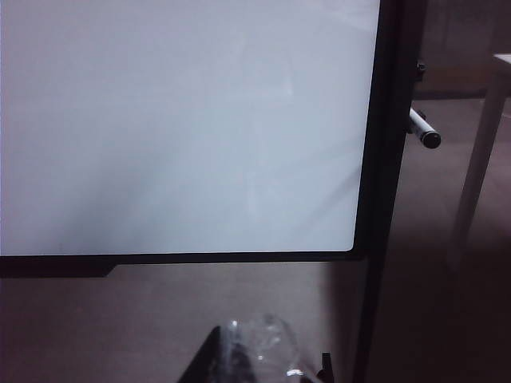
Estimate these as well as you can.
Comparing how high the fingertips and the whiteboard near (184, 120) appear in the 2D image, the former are lower.
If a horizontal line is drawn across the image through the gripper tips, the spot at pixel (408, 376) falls below it.
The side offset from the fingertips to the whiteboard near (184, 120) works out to 7.6 centimeters to the left.
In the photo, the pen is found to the right of the gripper.
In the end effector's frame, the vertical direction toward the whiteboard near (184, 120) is down.
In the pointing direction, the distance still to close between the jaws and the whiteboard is 29.8 centimeters.
